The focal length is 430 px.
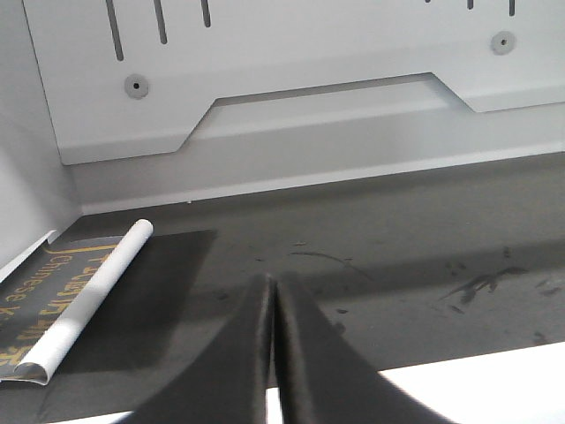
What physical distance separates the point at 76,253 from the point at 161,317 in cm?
33.5

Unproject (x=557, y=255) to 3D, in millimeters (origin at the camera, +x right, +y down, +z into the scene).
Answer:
(384, 82, 582)

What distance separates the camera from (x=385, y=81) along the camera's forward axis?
3.380 ft

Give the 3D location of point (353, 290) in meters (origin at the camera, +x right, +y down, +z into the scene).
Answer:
(0.108, 0.123, 0.559)

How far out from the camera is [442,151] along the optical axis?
1.091m

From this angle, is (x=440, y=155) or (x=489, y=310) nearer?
(x=489, y=310)

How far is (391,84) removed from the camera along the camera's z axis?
1033mm

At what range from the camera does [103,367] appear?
46.2cm

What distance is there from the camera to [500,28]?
100.4cm

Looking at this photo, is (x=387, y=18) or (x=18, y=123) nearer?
(x=18, y=123)

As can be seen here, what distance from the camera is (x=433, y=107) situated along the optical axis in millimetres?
1056

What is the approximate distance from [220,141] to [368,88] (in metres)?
0.374

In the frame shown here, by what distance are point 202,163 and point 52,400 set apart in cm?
68.5

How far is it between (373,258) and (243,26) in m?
0.599

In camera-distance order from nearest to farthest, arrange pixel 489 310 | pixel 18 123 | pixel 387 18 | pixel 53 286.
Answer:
1. pixel 489 310
2. pixel 53 286
3. pixel 18 123
4. pixel 387 18

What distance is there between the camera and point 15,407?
1.363ft

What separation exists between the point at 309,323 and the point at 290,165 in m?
0.986

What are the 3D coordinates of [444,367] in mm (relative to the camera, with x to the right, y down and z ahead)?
(150, 148, 376)

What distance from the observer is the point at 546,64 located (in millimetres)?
1035

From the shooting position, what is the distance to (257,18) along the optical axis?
956 mm

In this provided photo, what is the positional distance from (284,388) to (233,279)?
0.552 metres

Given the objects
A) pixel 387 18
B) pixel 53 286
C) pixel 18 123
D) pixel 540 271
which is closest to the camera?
pixel 540 271

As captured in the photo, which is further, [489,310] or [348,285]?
[348,285]
